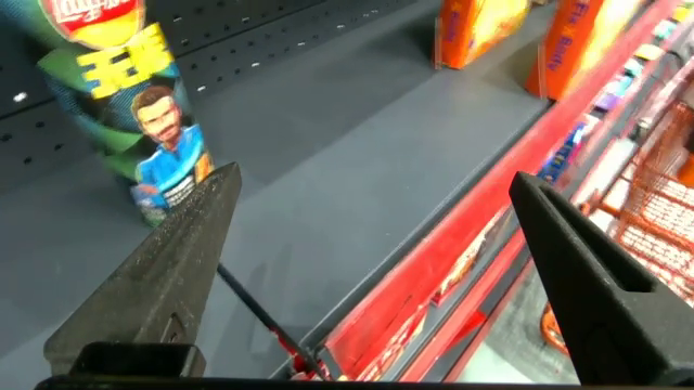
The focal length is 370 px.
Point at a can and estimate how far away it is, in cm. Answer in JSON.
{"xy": [102, 54], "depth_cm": 18.2}
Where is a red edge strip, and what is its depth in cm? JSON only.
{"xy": [358, 340], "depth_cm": 23.1}
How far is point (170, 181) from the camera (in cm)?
24.6
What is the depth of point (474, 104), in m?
0.38
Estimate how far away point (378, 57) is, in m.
0.45
